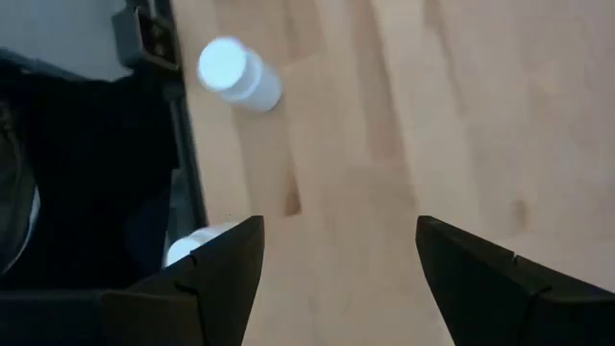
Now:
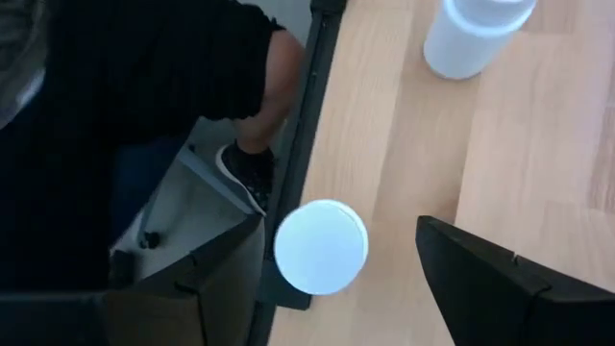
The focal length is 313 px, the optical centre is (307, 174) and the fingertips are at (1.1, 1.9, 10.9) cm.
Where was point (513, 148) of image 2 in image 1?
[316, 140]
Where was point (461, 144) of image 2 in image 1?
[286, 150]
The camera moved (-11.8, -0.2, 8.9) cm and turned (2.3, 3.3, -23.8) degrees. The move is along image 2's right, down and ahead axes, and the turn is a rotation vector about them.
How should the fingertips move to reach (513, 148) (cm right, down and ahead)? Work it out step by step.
Same point in image 1: (316, 140)
Lens distortion: small
Without the rotation = (316, 140) rotated by (-2.3, -3.3, 23.8) degrees = (309, 155)
Shift in x = 309 - 513 = -204 px
Pixels from centre = 309 - 307 = 2 px
Depth = (focal length · move right - pixels from centre · move ahead) / shift = (313 · (-11.8) - 2 · 8.9) / (-204) = (-3693.4 - 17.8) / (-204) = -3711.2 / (-204) = 18.2 cm
Right of the camera = (x - centre x) · depth / focal length = (513 - 307) · 18.2 / 313 = 12.0 cm
Down from the camera = (y - centre y) · depth / focal length = (148 - 174) · 18.2 / 313 = -1.5 cm
Offset = (right, down, depth) - fingertips = (12.0, -1.5, 18.2) - (1.1, 1.9, 10.9) = (10.9, -3.4, 7.3) cm
Is that point where the fingertips would close? no
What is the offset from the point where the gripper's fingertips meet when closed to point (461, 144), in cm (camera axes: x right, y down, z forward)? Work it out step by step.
Same point in image 1: (286, 150)
Lens distortion: small
Without the rotation = (286, 150) rotated by (-2.3, -3.3, 23.8) degrees = (277, 152)
Shift in x = 277 - 461 = -184 px
Pixels from centre = 277 - 307 = -30 px
Depth = (focal length · move right - pixels from centre · move ahead) / shift = (313 · (-11.8) - (-30) · 8.9) / (-184) = (-3693.4 - (-267)) / (-184) = -3426.4 / (-184) = 18.6 cm
Right of the camera = (x - centre x) · depth / focal length = (461 - 307) · 18.6 / 313 = 9.2 cm
Down from the camera = (y - centre y) · depth / focal length = (144 - 174) · 18.6 / 313 = -1.8 cm
Offset = (right, down, depth) - fingertips = (9.2, -1.8, 18.6) - (1.1, 1.9, 10.9) = (8.1, -3.7, 7.7) cm
Is that point where the fingertips would close? no
